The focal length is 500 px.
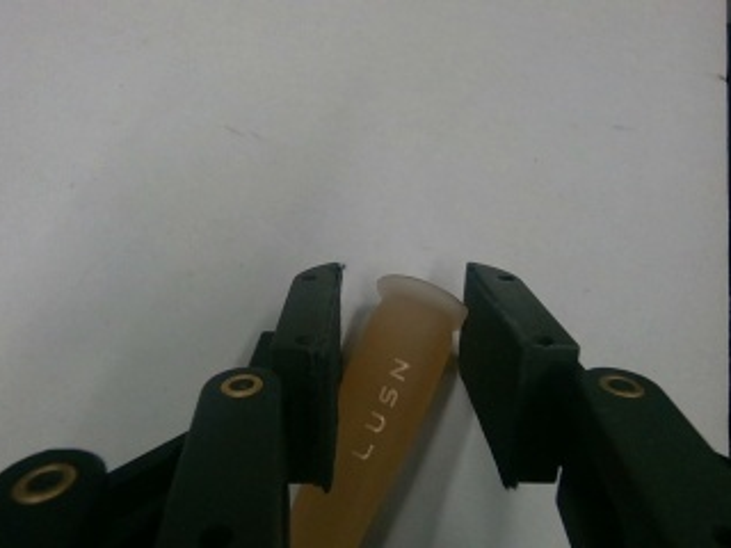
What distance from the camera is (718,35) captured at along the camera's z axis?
0.168 metres

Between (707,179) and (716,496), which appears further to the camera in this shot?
(707,179)

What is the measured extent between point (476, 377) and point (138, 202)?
92mm

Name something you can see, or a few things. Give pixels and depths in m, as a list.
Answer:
- translucent orange handle (387, 389): 0.085 m

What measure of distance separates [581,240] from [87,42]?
0.492 feet

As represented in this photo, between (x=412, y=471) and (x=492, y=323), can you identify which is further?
(x=412, y=471)

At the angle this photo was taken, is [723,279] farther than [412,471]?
Yes

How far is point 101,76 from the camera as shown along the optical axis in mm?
138

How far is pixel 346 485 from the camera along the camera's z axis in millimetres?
80

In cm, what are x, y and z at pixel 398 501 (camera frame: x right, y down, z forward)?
(0.7, 4.6, 10.0)

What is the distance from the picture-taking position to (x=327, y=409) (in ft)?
0.242

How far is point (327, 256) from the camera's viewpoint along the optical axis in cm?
12.1

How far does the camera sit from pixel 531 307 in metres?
0.082

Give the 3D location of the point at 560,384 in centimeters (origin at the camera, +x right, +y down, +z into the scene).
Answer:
(2.8, 1.6, 7.2)

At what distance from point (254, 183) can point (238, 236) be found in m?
0.016

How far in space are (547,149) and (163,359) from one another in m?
0.115

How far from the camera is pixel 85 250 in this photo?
0.116m

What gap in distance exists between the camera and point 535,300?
84 mm
